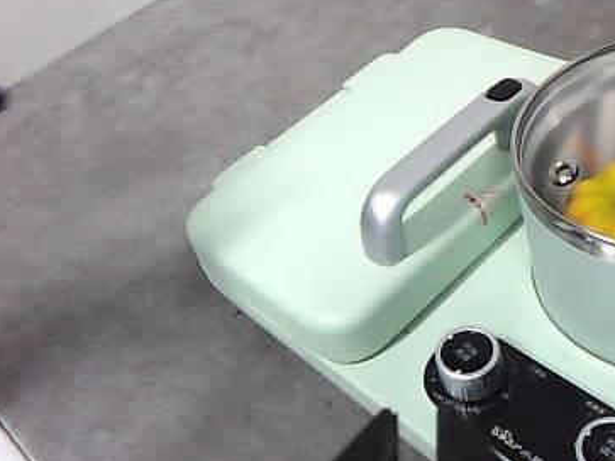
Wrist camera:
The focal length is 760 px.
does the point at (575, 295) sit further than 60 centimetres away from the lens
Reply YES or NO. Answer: NO
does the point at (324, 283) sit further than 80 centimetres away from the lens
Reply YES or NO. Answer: NO
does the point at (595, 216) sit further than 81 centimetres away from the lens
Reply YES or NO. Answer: NO
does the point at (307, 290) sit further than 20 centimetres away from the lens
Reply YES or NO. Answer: YES
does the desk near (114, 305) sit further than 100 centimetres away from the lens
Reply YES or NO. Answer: NO
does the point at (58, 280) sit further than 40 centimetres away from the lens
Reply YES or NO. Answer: YES
